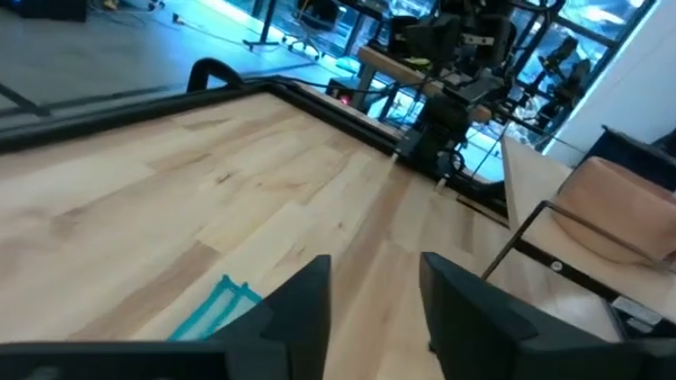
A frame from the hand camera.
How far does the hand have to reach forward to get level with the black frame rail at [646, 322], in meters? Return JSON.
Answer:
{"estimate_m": 0.13}
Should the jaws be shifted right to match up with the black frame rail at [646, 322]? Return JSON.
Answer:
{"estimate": true}
